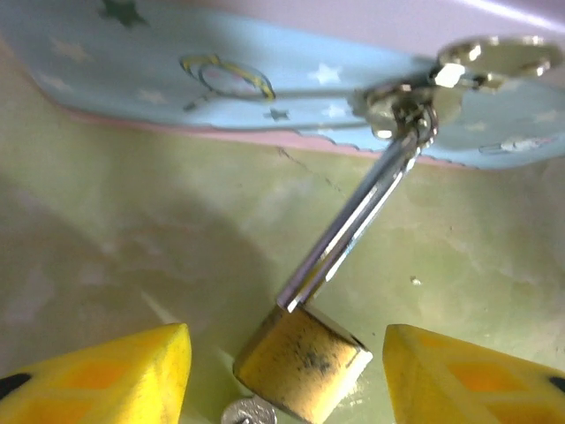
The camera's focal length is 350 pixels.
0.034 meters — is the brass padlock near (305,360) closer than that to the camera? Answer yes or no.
No

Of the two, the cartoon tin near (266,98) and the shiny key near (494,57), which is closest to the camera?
That would be the shiny key.

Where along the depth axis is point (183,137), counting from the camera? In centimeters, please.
It's roughly 10.3 centimeters from the lens.

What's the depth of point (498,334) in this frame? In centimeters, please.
Roughly 13.4 centimeters.

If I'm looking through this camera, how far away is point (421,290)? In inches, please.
I'd estimate 4.9 inches.

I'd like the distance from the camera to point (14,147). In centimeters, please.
Maybe 8.8 centimeters.

